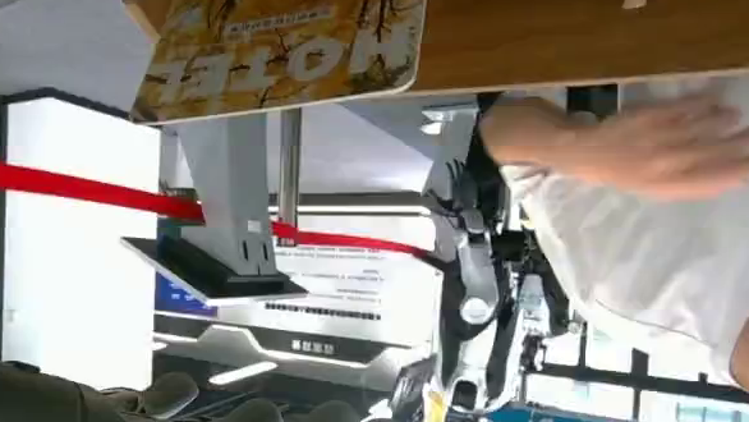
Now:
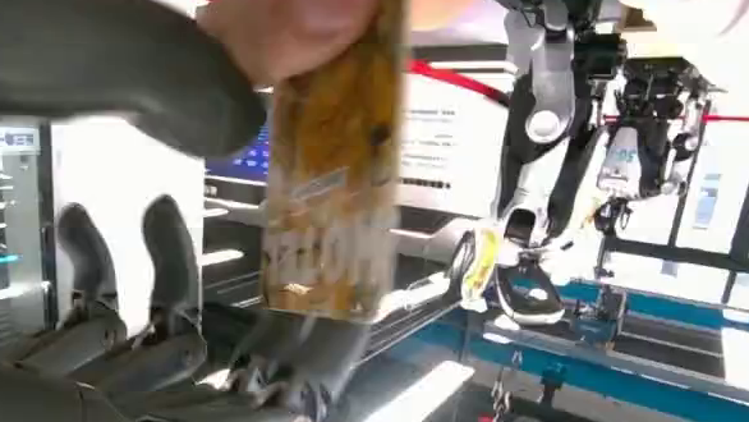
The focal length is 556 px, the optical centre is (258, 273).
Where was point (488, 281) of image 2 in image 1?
out of view
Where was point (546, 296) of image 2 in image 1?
out of view
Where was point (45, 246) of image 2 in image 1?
out of view
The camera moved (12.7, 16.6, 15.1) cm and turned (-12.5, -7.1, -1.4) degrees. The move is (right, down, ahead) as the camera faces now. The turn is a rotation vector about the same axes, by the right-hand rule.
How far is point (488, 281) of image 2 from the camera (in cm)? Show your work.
In image 1: out of view, so can't triangulate
Depth by eye ~ 194.8 cm
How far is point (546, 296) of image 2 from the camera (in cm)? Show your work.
In image 1: out of view, so can't triangulate
Depth by eye ~ 189.2 cm
